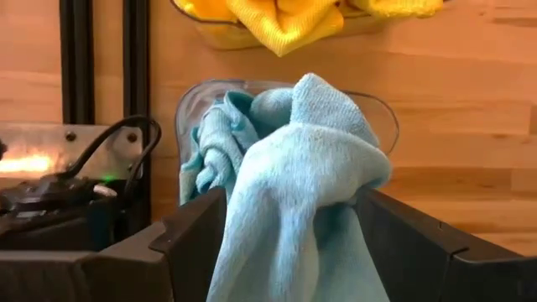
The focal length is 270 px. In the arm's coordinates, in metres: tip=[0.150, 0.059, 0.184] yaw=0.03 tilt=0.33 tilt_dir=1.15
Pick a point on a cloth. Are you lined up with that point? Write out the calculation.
Cloth: pixel (308, 13)
Going straight down, the gripper lands at: (254, 160)
Error right in the picture ≈ 0.035 m
Error up in the picture ≈ 0.122 m
Picture right, in the arm's axes = (cos(yaw), sin(yaw)) = (cos(0.03), sin(0.03)) = (1.000, 0.030)
Picture up, in the arm's axes = (-sin(yaw), cos(yaw)) = (-0.030, 1.000)
Move = error right × picture right + error up × picture up = 0.035 × (1.000, 0.030) + 0.122 × (-0.030, 1.000) = (0.031, 0.123) m
Target = tip + move = (0.150, 0.059) + (0.031, 0.123) = (0.181, 0.182) m
Length of the move = √(0.031² + 0.123²) = 0.127 m
Lined up (within 0.02 m)? 0.127 ≥ 0.02, so no
